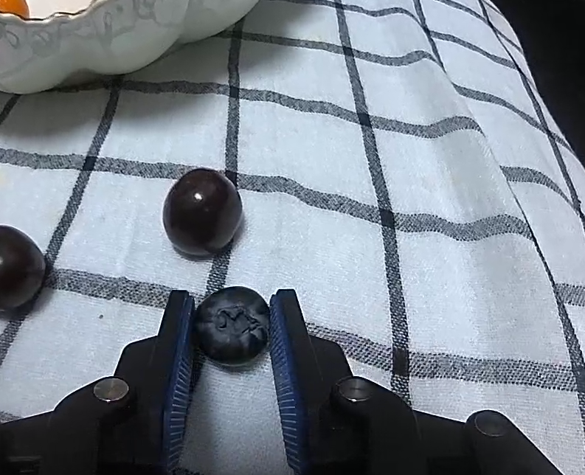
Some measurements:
(1) Estimate depth: the point at (423, 292). Give it in mm.
Solution: Estimated at 147 millimeters.
(2) Distance of the point at (26, 168) relative to the checked cloth located at (371, 145) (mm)?
Solution: I get 145 millimeters.
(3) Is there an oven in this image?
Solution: No.
